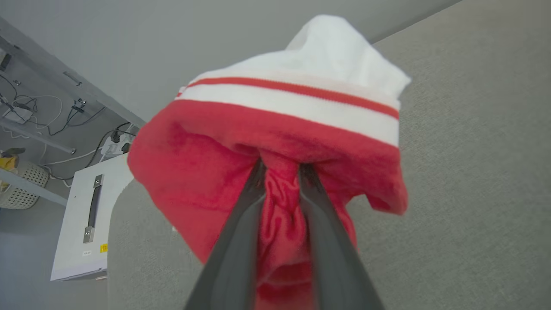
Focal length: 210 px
How far off is point 480,224 from whoever took this picture?
A. 10.4 centimeters B. 19.9 centimeters
B. 19.9 centimeters
What distance separates point 129,65 from point 64,69?
A. 11.3 centimeters B. 22.1 centimeters
A. 11.3 centimeters
what depth is point 64,69 at
A. 38.2 centimeters B. 12.1 centimeters C. 21.5 centimeters
A. 38.2 centimeters
